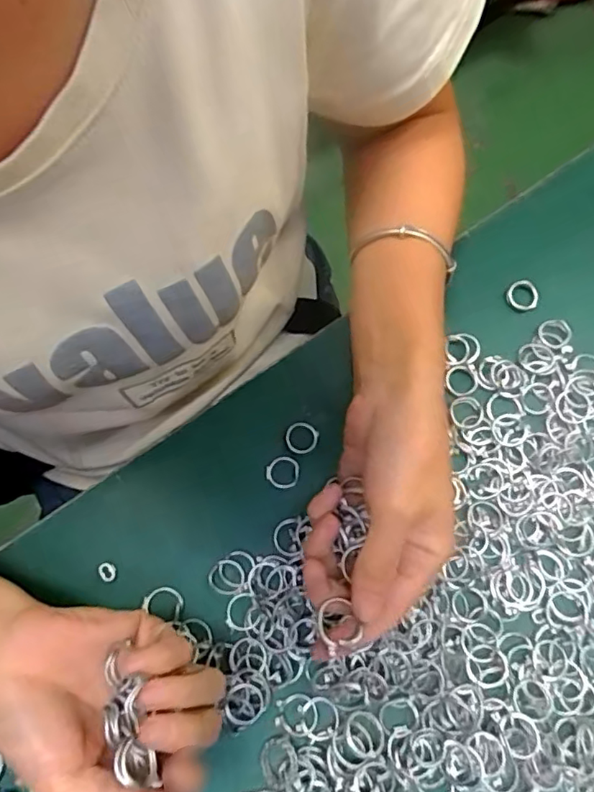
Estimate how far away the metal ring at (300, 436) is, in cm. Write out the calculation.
Edges: (284, 437), (319, 437)
Physical size ~ 2.2 cm
Apparent size = 319 - 284 = 35 px
Focal length ~ 570 px
Distance = focal length * physical size / apparent size = 570 * 2.2 / 35 = 35.8 cm
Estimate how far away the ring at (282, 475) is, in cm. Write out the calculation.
Edges: (264, 472), (300, 472)
Physical size ~ 2.2 cm
Apparent size = 300 - 264 = 36 px
Distance = focal length * physical size / apparent size = 570 * 2.2 / 36 = 34.8 cm
